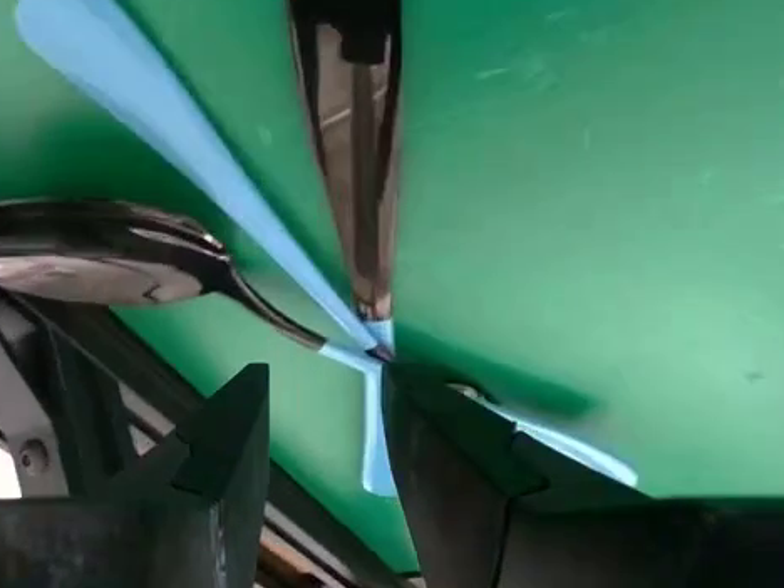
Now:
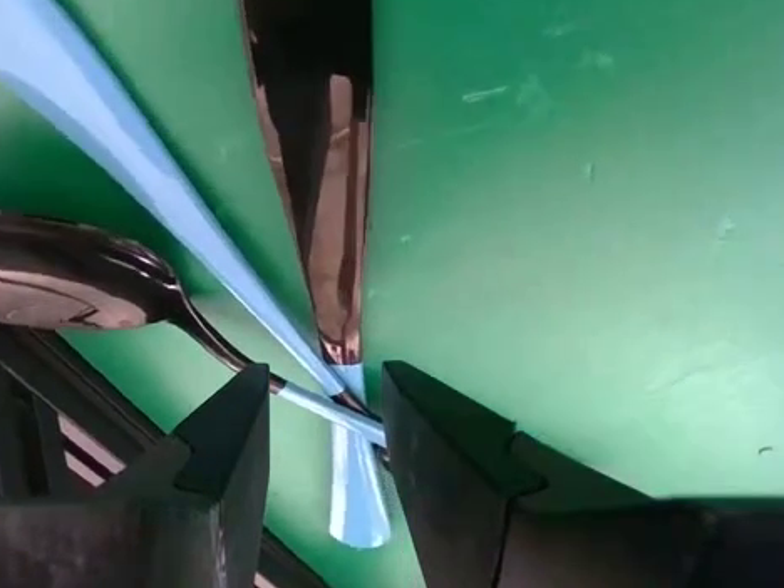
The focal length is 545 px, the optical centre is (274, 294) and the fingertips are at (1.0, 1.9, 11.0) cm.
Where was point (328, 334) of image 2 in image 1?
[362, 296]
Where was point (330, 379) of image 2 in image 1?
[364, 335]
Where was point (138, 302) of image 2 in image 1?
[192, 276]
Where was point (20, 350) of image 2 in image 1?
[79, 328]
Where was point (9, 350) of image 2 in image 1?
[70, 328]
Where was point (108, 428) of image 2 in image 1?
[157, 393]
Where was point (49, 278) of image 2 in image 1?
[115, 259]
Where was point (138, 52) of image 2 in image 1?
[191, 46]
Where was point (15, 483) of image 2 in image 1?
[91, 444]
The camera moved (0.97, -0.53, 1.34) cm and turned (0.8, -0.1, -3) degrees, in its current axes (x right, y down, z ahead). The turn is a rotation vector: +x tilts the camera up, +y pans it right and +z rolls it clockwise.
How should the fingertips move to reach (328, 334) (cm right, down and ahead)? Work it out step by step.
Same point in image 1: (362, 296)
Lens distortion: small
Without the rotation = (362, 296) rotated by (-0.8, 0.1, 3) degrees = (363, 308)
Shift in x = 363 - 328 = 35 px
Pixels from centre = 363 - 274 = 89 px
Depth = (focal length * move right - pixels from centre * move ahead) / shift = (545 * 0.97 - 89 * 1.34) / 35 = (528.65 - 119.26) / 35 = 409.39 / 35 = 11.7 cm
Right of the camera = (x - centre x) * depth / focal length = (328 - 274) * 11.7 / 545 = 1.2 cm
Down from the camera = (y - centre y) * depth / focal length = (334 - 294) * 11.7 / 545 = 0.9 cm
From the fingertips = (right, down, depth) - fingertips = (1.2, 0.9, 11.7) - (1.0, 1.9, 11.0) = (0.2, -1.0, 0.7) cm
Would the fingertips close on that exact spot? maybe
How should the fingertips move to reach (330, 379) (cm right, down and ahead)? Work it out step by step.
Same point in image 1: (364, 335)
Lens distortion: small
Without the rotation = (364, 335) rotated by (-0.8, 0.1, 3) degrees = (363, 347)
Shift in x = 363 - 330 = 33 px
Pixels from centre = 363 - 274 = 89 px
Depth = (focal length * move right - pixels from centre * move ahead) / shift = (545 * 0.97 - 89 * 1.34) / 33 = (528.65 - 119.26) / 33 = 409.39 / 33 = 12.4 cm
Right of the camera = (x - centre x) * depth / focal length = (330 - 274) * 12.4 / 545 = 1.3 cm
Down from the camera = (y - centre y) * depth / focal length = (379 - 294) * 12.4 / 545 = 1.9 cm
From the fingertips = (right, down, depth) - fingertips = (1.3, 1.9, 12.4) - (1.0, 1.9, 11.0) = (0.3, 0.0, 1.4) cm
Would the fingertips close on that exact spot? maybe
